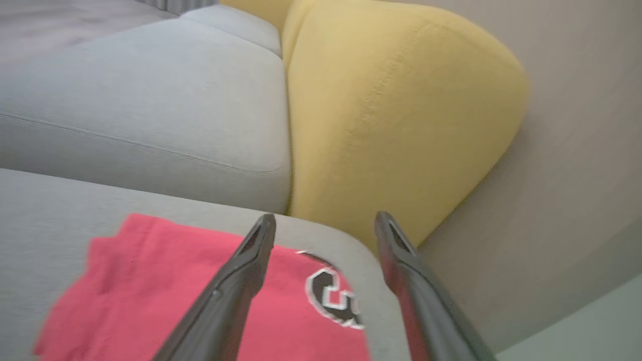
The distance from the camera to the yellow backrest at pixel (390, 111) is 346 mm.
The point at (165, 126) is at a depth of 427 mm.
Seen from the camera, the point at (59, 247) lies at a depth of 201 mm.
Ranking the point at (515, 270) and the point at (252, 51) by depth, the farther comes out as the point at (252, 51).
The point at (419, 319) appears at a camera distance of 63 mm.
